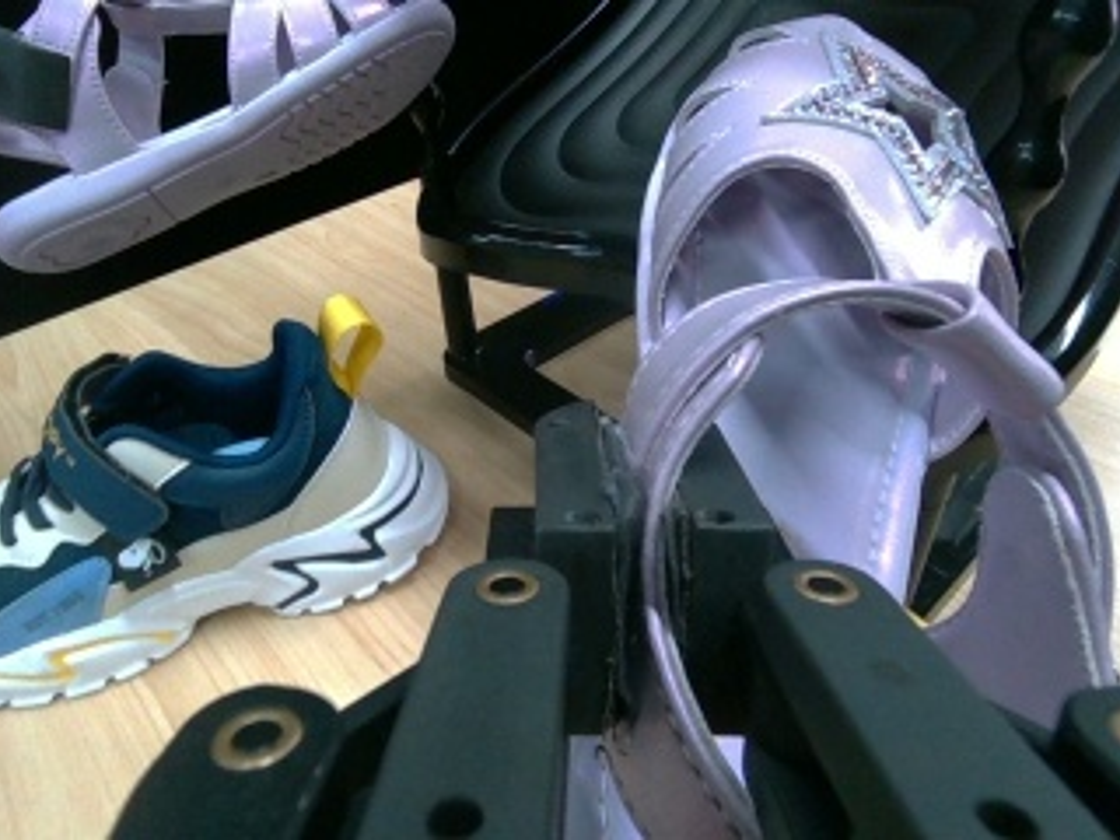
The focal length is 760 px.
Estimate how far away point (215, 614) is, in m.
0.31
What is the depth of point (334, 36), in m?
0.25
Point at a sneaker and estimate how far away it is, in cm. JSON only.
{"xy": [218, 491], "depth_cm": 25.8}
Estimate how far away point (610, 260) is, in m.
0.28
